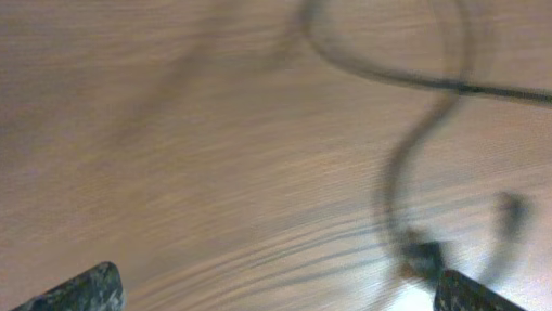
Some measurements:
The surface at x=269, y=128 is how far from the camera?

24.6 cm.

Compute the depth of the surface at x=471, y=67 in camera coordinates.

32.4 cm.

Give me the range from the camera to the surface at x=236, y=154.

23.5 cm.

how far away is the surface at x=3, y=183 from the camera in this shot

19.0 cm.

